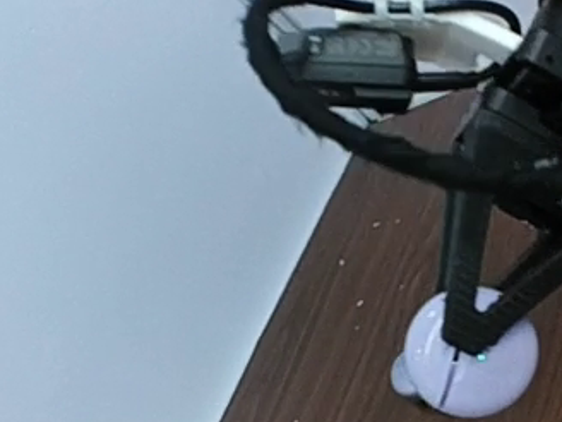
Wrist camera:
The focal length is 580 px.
Please tell me the depth of the spot at pixel 358,218 as seen from the camera.
Answer: From where the picture was taken, the spot at pixel 358,218 is about 69.4 cm away.
Is the spot at pixel 329,306 nearer than 80 cm to the camera or not?
Answer: yes
From where the camera sits, does the spot at pixel 143,337 lie nearer than the spot at pixel 413,263?
Answer: no
